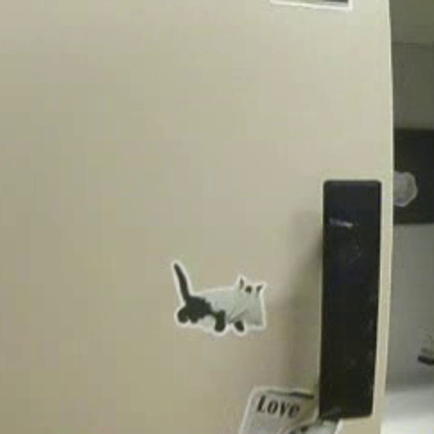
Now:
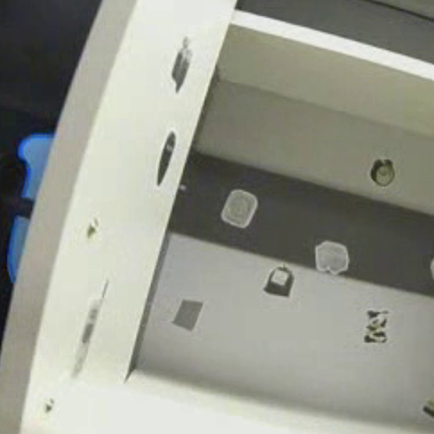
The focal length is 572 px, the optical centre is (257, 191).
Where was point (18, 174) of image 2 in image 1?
out of view
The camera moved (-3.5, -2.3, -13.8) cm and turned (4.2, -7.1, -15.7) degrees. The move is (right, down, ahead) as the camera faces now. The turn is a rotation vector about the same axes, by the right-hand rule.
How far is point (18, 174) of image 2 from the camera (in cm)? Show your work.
Same point in image 1: out of view, so can't triangulate
Estimated depth ~ 79.4 cm
